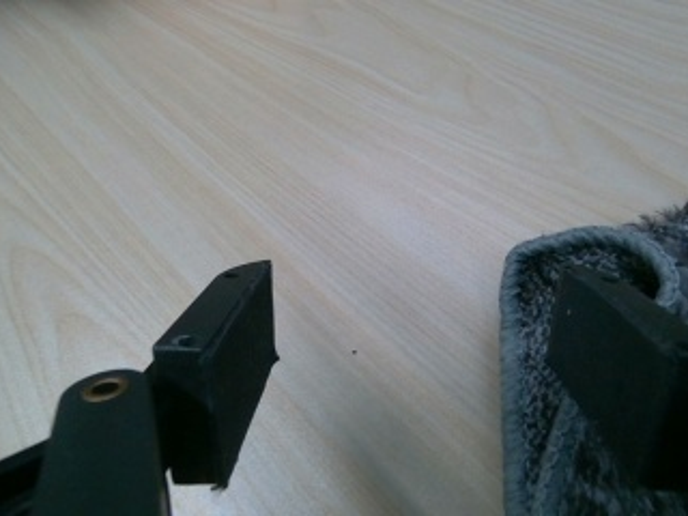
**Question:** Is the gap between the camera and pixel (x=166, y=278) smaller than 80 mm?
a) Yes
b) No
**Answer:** b

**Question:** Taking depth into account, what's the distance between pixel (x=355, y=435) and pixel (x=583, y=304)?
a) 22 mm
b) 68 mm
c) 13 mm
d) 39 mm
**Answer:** b

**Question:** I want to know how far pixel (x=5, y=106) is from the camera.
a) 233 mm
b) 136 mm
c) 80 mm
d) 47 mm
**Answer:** a

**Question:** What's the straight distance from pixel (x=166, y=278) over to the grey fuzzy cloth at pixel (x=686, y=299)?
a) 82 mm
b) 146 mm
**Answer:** b

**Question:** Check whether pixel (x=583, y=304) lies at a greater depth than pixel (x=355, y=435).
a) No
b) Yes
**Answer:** a

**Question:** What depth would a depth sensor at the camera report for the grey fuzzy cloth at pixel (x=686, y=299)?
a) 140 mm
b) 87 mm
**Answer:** b

